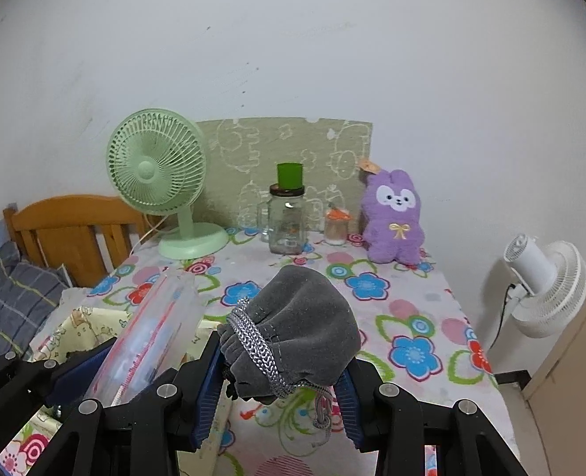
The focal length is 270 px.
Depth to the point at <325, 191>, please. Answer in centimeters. 65.7 centimeters
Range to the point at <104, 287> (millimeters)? 444 millimeters
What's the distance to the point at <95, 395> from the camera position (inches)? 3.4 inches
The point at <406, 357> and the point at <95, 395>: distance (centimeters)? 34.9 centimeters
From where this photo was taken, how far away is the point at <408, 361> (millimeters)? 310 millimeters
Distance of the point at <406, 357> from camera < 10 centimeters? nope
